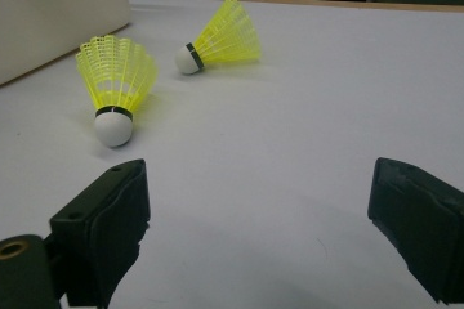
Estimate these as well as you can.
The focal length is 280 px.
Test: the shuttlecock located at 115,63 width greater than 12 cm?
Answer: no
